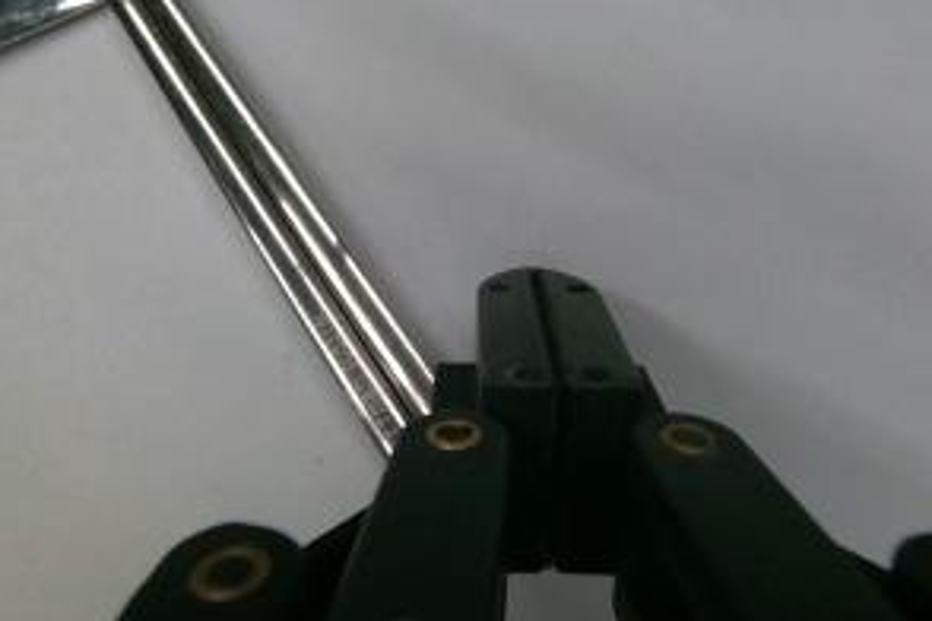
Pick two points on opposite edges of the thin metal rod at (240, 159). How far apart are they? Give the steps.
Real size ≈ 1.2 cm
Opposite edges: (215, 175), (272, 140)
Size in the image = √((272 − 215)² + (175 − 140)²) = 67 px
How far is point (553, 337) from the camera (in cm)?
8.3
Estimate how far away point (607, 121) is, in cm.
12.3
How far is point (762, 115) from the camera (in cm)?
12.3
